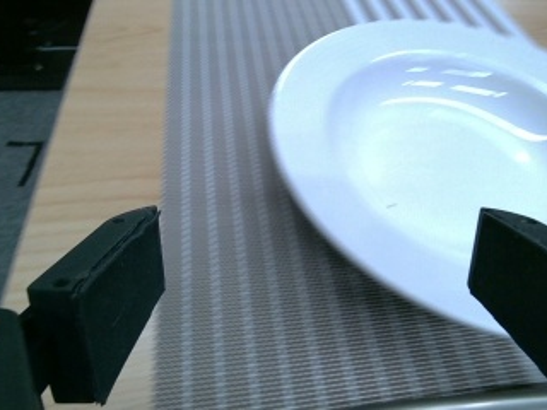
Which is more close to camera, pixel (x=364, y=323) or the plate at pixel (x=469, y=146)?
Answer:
pixel (x=364, y=323)
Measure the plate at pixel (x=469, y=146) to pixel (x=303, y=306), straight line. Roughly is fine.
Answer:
about 14cm
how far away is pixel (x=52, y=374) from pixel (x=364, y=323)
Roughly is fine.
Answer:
about 13cm
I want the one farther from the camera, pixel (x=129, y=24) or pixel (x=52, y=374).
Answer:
pixel (x=129, y=24)
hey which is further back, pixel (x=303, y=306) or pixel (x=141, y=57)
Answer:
pixel (x=141, y=57)
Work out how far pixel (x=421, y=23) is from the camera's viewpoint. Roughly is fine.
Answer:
about 24cm
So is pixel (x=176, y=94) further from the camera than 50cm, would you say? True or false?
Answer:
false
